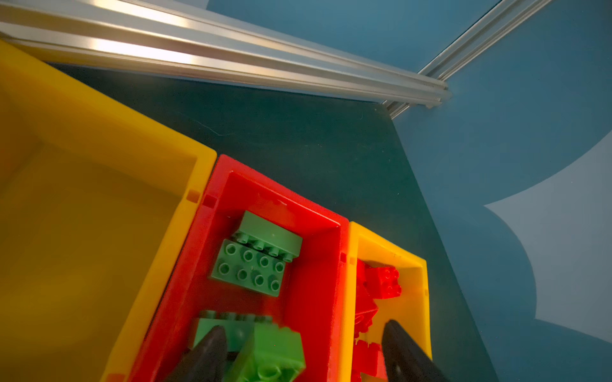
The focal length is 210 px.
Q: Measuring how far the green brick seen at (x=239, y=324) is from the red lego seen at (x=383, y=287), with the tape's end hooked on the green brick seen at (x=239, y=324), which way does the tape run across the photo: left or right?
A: right
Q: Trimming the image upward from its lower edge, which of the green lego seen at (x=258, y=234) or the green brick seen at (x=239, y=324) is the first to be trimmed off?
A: the green brick
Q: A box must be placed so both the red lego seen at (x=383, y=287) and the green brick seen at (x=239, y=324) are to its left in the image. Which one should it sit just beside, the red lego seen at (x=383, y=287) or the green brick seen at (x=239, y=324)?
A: the red lego
